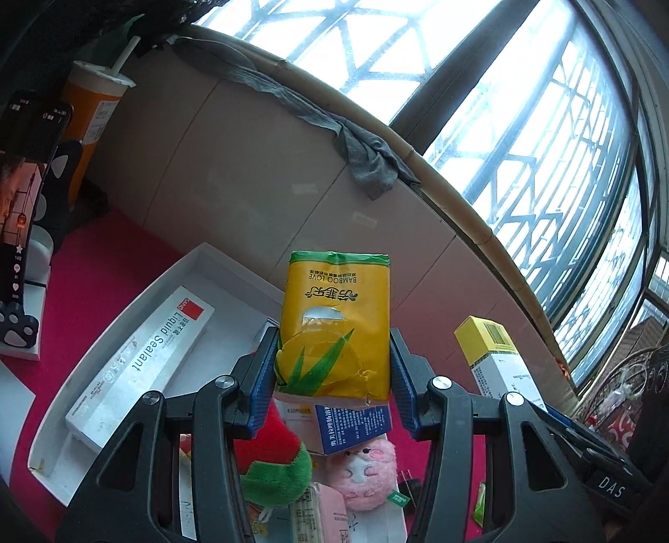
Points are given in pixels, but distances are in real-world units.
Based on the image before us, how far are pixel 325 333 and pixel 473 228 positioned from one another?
394mm

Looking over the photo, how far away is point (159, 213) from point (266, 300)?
190 millimetres

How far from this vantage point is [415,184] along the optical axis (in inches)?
13.39

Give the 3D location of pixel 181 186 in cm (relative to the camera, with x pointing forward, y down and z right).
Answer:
(27.4, -11.0, -19.0)

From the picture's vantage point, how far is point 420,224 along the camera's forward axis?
345mm

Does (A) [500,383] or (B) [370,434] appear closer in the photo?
(A) [500,383]

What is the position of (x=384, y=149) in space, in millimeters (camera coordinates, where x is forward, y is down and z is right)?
(294, -157, 67)

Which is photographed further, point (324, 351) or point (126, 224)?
point (126, 224)

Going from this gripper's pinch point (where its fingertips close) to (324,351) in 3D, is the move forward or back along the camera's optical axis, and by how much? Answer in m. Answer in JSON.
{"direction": "back", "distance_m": 0.028}

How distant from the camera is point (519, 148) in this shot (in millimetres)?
531

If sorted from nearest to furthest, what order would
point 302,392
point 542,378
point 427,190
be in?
point 302,392
point 427,190
point 542,378

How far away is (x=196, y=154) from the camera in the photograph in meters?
0.26

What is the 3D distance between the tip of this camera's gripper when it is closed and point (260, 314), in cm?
21.5

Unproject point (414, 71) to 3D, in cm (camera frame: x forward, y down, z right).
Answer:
(42.3, -45.5, 18.6)

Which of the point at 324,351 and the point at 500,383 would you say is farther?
the point at 500,383

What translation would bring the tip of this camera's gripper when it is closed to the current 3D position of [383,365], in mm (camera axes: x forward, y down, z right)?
(-31, 3, 21)

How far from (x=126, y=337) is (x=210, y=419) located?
15.5cm

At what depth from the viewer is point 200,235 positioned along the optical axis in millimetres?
305

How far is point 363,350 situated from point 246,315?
233mm

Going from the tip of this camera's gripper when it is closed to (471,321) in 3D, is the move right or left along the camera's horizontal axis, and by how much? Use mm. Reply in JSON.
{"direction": "right", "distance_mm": 106}

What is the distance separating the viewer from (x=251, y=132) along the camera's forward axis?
262mm

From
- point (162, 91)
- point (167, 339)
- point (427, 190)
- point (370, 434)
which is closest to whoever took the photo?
point (167, 339)

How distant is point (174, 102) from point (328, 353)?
0.34 m

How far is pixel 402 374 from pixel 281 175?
272 millimetres

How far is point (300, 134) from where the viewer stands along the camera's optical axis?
0.27 meters

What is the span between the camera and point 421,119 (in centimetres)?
39.4

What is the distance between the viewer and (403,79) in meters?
0.43
